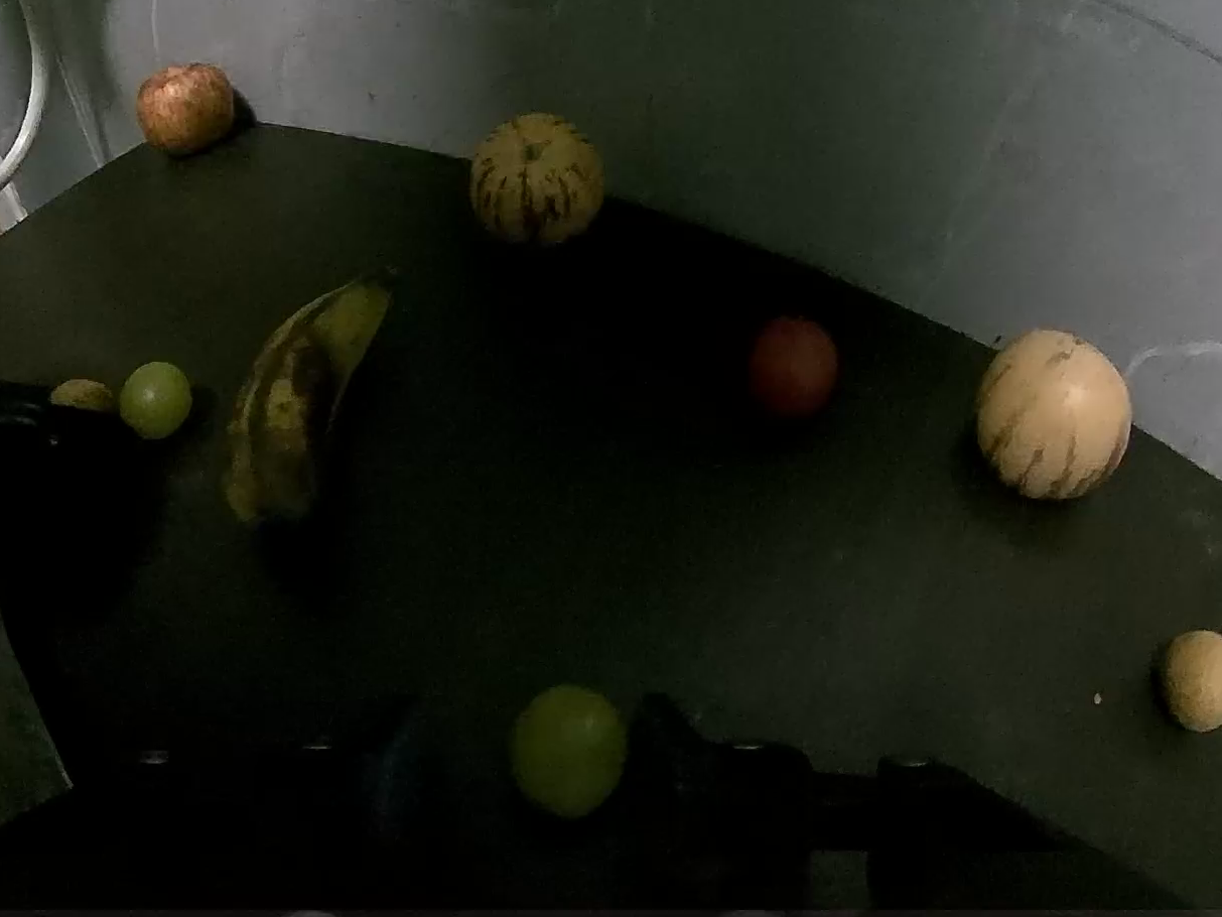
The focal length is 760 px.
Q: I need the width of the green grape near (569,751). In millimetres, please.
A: 25 millimetres
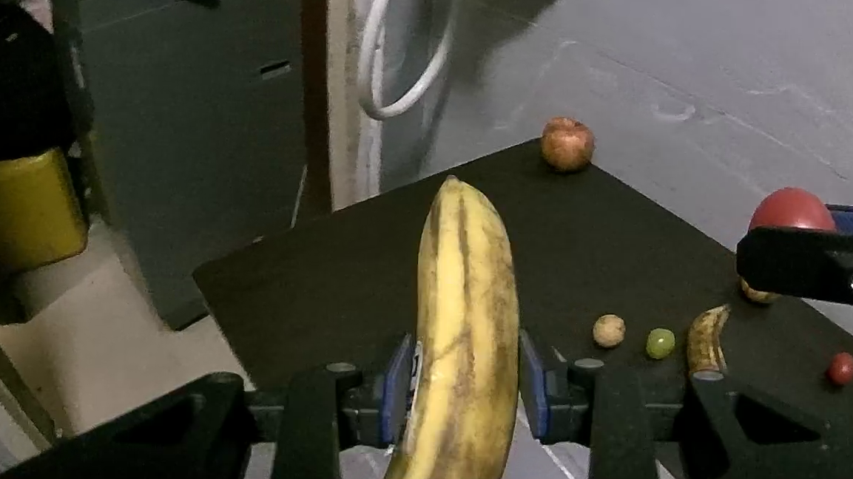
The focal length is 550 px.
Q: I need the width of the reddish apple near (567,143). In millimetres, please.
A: 66 millimetres
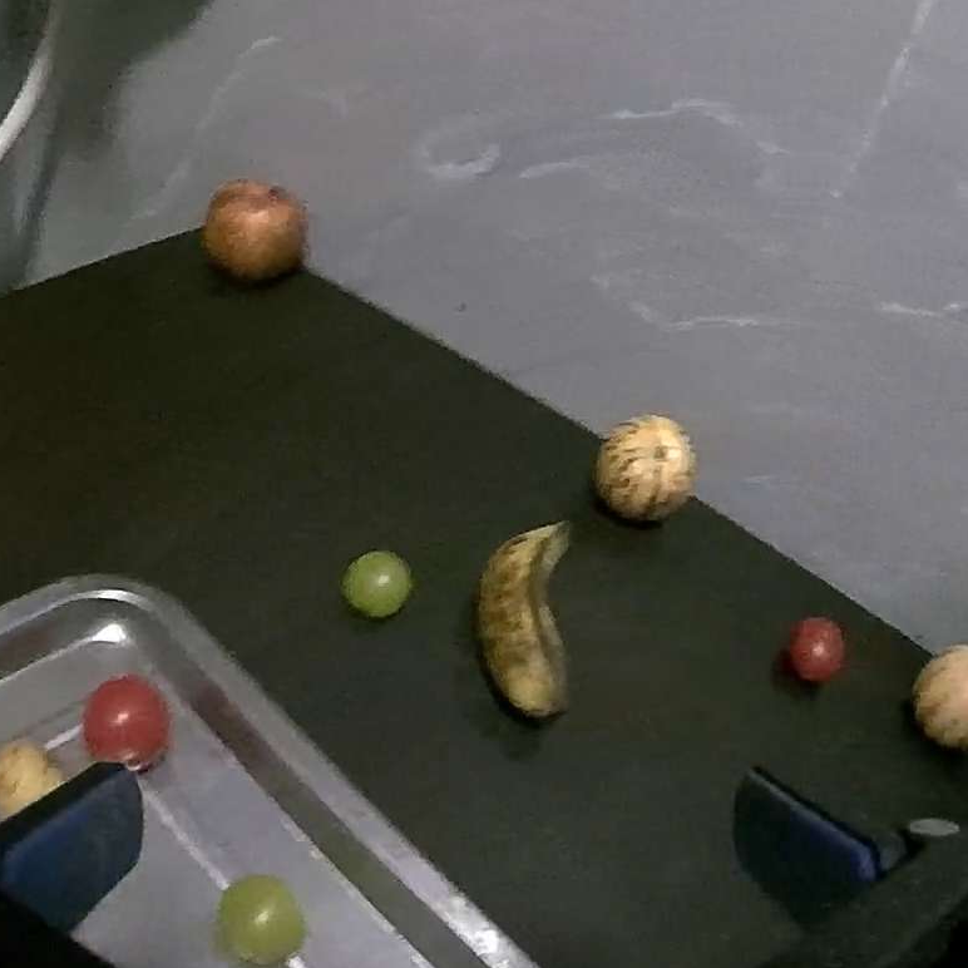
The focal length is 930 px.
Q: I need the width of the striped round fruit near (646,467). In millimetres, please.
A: 54 millimetres
